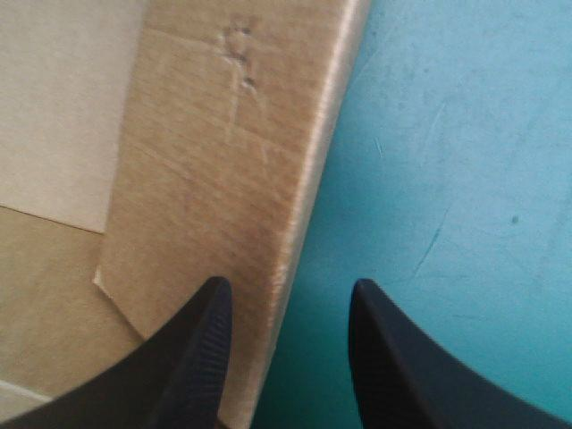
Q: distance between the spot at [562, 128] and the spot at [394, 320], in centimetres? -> ~17.0 cm
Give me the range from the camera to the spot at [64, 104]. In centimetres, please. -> ~23.6 cm
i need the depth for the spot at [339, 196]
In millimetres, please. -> ~229 mm
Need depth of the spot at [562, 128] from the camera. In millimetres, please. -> ~212 mm
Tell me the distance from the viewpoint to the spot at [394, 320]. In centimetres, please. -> ~9.5 cm
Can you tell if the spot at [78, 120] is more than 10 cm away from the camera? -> Yep
